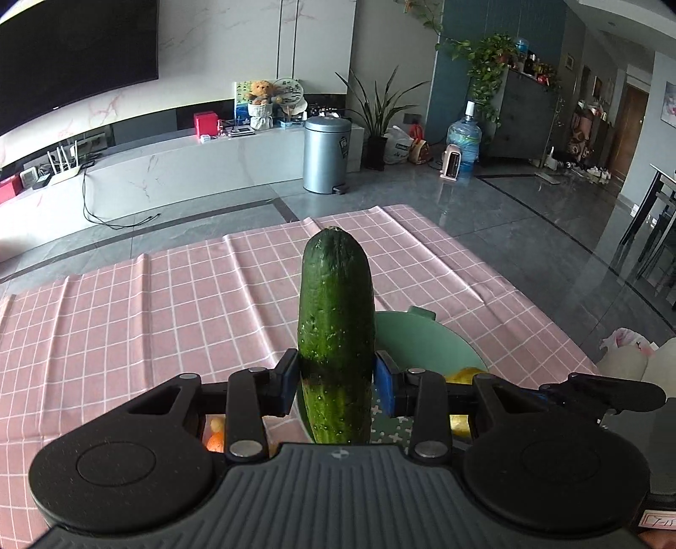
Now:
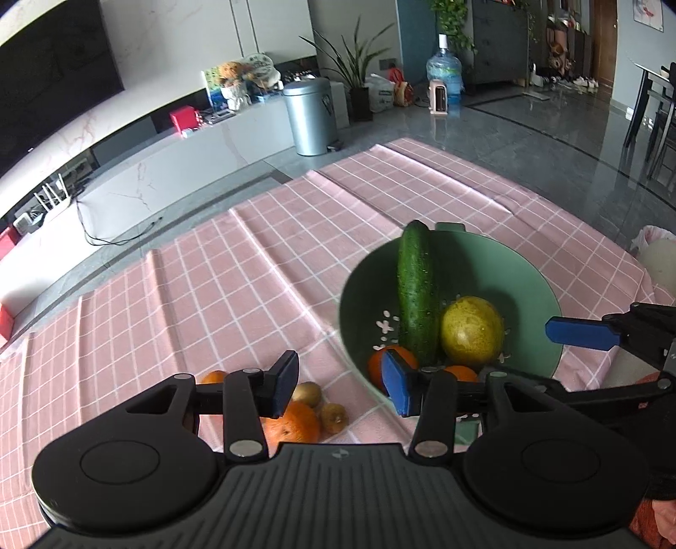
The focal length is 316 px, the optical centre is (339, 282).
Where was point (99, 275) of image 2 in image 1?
[87, 252]
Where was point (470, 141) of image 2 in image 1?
[471, 213]
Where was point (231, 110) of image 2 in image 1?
[252, 128]
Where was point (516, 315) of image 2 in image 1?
hidden
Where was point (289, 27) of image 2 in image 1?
[328, 61]
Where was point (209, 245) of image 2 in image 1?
[197, 266]
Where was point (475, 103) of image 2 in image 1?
[486, 175]
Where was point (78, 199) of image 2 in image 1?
[87, 172]
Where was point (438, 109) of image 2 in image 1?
[448, 174]
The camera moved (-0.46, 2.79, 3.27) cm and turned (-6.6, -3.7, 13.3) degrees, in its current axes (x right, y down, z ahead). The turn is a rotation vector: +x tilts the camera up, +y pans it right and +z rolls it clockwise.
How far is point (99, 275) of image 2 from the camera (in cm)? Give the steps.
Same point in image 1: (87, 252)
Lens distortion: too large to triangulate
Estimated depth ≈ 119.7 cm
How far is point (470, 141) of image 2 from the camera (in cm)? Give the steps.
Same point in image 1: (471, 213)
Lens distortion: too large to triangulate
Estimated depth ≈ 156.4 cm
